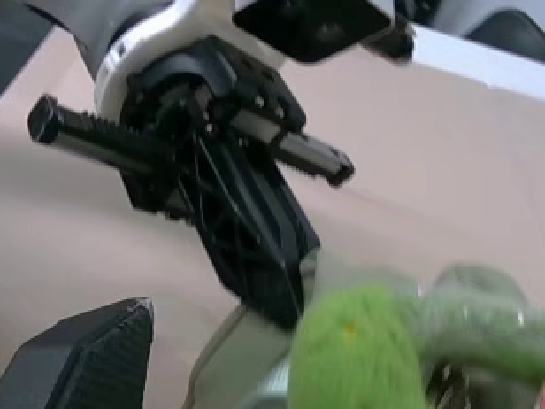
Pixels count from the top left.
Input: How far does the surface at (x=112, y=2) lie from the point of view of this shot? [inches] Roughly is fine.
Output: 10 in
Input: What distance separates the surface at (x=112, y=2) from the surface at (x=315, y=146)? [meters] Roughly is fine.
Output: 0.09 m
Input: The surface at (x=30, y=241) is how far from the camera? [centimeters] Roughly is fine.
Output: 35 cm
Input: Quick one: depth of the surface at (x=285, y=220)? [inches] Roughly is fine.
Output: 8 in
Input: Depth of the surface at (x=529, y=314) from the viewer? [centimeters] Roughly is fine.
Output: 14 cm
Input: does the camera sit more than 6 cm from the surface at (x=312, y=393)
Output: Yep
